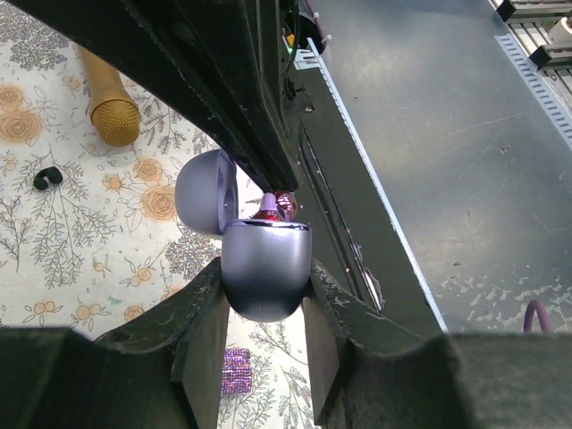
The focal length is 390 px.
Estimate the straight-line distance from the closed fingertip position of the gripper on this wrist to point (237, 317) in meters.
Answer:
0.23

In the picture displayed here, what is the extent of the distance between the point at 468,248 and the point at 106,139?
42.2cm

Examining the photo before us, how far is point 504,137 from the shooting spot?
557 mm

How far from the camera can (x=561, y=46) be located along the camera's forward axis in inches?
25.47

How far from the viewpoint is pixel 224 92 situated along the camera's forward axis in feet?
0.37

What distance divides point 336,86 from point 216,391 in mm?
468

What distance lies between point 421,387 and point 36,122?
1.528ft

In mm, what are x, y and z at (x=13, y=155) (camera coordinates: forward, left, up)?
(376, 276, 60)

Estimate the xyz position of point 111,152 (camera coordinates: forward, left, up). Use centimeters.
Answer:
(40.3, 18.7, 6.6)

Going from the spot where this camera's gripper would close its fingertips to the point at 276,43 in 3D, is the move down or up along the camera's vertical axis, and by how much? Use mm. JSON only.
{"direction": "up", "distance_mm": 73}

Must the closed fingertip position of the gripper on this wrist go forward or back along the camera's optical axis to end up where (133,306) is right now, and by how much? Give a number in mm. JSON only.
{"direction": "forward", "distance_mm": 197}

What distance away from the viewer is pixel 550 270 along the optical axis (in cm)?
47.6

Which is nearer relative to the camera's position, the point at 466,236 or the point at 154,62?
the point at 154,62

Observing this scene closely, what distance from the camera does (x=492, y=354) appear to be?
3.4 centimetres

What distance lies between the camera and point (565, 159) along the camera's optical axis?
57.0 cm

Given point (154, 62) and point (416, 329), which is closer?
point (154, 62)

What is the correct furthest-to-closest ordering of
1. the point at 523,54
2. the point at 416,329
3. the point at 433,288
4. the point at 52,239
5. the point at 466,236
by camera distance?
the point at 523,54
the point at 466,236
the point at 433,288
the point at 416,329
the point at 52,239

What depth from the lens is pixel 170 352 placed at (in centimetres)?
6.5

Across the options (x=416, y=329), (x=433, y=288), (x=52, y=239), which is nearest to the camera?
(x=52, y=239)

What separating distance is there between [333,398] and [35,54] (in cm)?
51.3

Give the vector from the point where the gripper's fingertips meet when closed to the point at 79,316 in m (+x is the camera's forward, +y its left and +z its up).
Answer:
(0.182, 0.175, -0.070)

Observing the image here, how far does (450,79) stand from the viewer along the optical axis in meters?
0.58

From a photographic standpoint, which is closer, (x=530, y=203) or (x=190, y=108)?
(x=190, y=108)

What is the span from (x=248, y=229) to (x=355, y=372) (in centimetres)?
5.5

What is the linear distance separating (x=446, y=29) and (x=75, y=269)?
64.1 cm

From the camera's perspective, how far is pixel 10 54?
42.3cm

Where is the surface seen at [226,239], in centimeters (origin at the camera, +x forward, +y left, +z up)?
(11.1, 1.7, -0.7)
